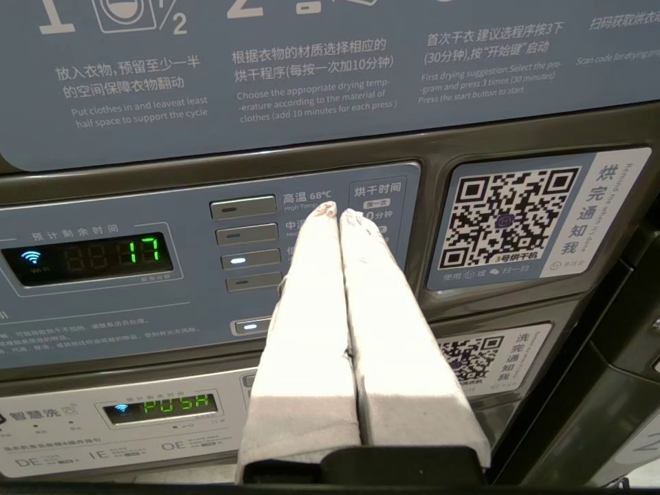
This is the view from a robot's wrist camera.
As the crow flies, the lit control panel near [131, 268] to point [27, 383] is 0.138 meters.
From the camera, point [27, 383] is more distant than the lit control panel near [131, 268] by 0.050 meters.
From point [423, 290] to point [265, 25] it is 0.199 meters.
